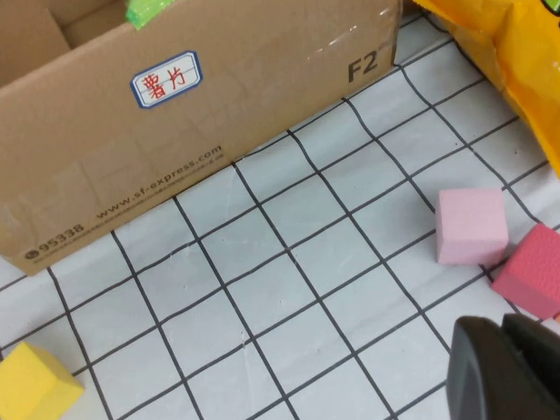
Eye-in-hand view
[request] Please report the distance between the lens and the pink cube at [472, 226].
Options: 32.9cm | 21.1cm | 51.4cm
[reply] 32.9cm
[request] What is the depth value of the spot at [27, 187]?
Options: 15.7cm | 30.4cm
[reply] 30.4cm
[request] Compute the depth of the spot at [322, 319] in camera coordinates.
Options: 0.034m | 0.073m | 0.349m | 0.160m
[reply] 0.349m
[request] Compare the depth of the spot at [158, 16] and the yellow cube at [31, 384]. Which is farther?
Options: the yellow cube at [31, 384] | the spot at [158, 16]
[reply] the yellow cube at [31, 384]
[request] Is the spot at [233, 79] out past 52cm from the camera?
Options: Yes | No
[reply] No
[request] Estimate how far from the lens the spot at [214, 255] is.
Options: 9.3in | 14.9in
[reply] 14.9in
